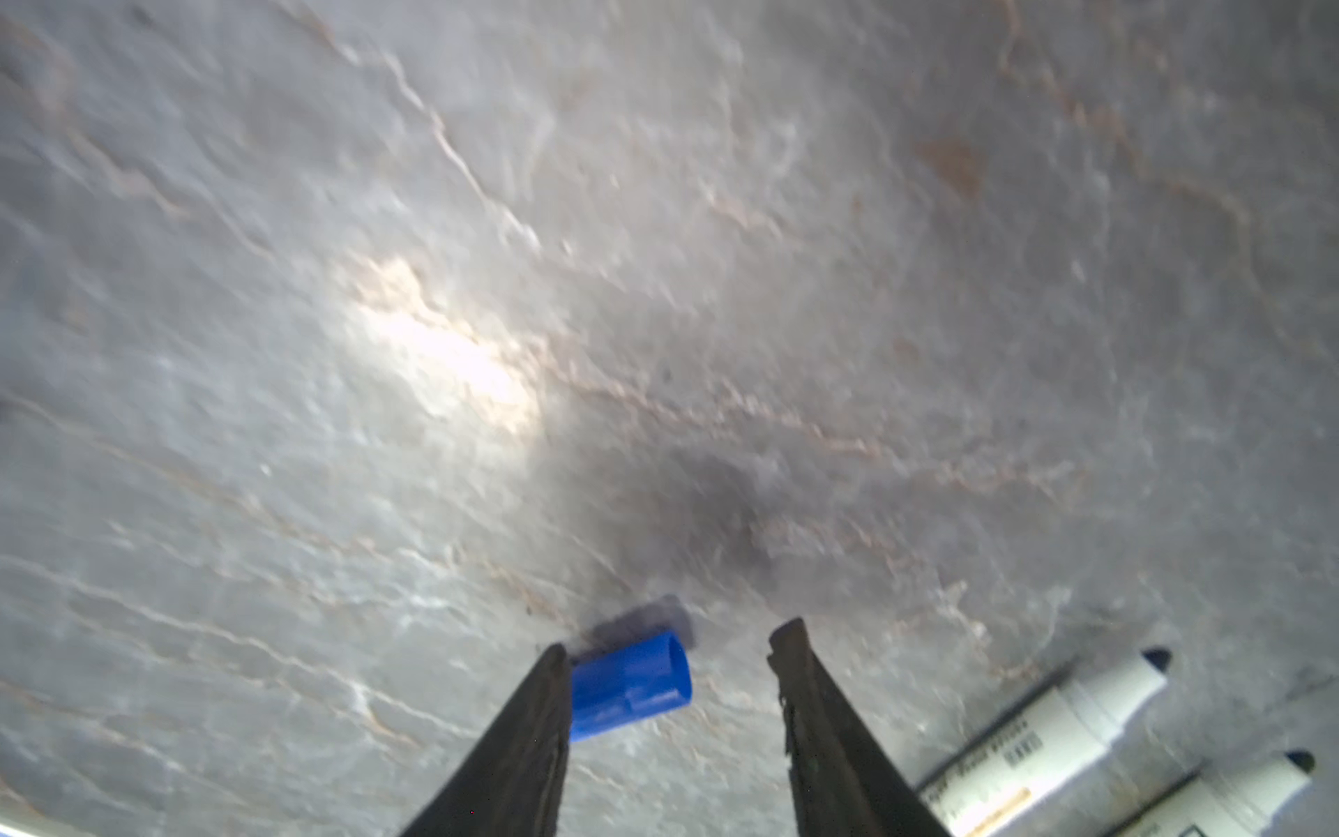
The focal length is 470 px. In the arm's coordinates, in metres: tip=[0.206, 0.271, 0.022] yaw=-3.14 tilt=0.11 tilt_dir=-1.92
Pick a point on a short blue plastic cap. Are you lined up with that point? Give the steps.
Short blue plastic cap: at (630, 692)
Where the gripper would land: (671, 641)
Gap right in the image ≈ -0.008 m
Gap up in the image ≈ -0.008 m
Image right, in the arm's axes = (cos(yaw), sin(yaw)) = (cos(-3.14), sin(-3.14)) = (-1.000, -0.002)
Image up, in the arm's axes = (-sin(yaw), cos(yaw)) = (0.002, -1.000)
Move = gap right × image right + gap up × image up = -0.008 × (-1.000, -0.002) + (-0.008) × (0.002, -1.000) = (0.008, 0.008) m
New position = tip + move = (0.206, 0.271) + (0.008, 0.008) = (0.214, 0.279) m
Distance to move = √(0.008² + 0.008²) = 0.011 m
Lined up (within 0.02 m)? 0.011 < 0.02, so yes
